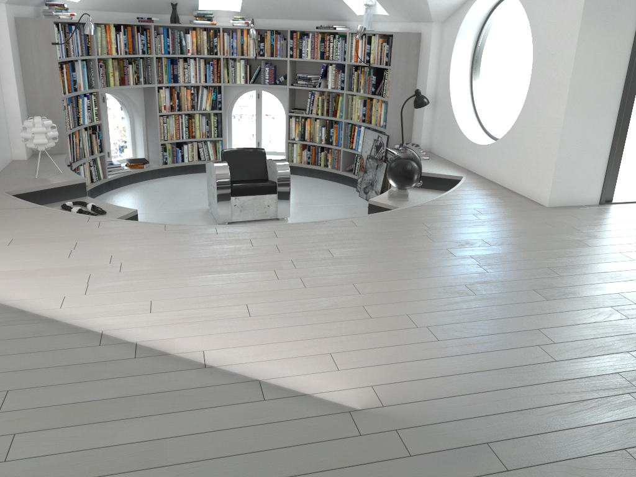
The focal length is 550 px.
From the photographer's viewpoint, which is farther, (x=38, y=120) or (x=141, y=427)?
(x=38, y=120)

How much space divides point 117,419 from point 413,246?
88.7 inches

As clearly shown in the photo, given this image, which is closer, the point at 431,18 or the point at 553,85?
the point at 553,85

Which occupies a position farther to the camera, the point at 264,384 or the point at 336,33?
the point at 336,33

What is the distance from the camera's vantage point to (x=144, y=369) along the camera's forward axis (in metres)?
2.25

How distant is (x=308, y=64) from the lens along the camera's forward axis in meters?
7.91

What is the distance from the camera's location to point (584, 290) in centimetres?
312

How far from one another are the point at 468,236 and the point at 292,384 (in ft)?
6.97

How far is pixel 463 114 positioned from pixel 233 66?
3422mm

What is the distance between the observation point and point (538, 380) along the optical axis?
2.28m

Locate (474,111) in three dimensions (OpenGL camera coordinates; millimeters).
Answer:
(1747, 1236, -6159)

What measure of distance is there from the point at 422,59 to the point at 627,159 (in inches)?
109

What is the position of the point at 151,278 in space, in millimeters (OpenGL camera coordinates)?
(-929, -315, -3068)

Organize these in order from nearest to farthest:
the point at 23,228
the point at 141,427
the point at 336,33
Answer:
the point at 141,427
the point at 23,228
the point at 336,33

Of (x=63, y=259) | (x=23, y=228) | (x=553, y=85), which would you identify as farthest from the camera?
(x=553, y=85)

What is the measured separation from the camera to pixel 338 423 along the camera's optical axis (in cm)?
199

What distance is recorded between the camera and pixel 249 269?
3.23 m

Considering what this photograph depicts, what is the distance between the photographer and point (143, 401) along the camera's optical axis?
2065 mm

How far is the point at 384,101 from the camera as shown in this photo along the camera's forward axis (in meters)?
6.93

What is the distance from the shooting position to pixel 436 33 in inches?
246

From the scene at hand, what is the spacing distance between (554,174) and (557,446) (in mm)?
3114

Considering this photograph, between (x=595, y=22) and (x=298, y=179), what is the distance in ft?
14.9

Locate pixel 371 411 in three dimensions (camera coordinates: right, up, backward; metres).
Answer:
(0.20, -0.71, -2.06)
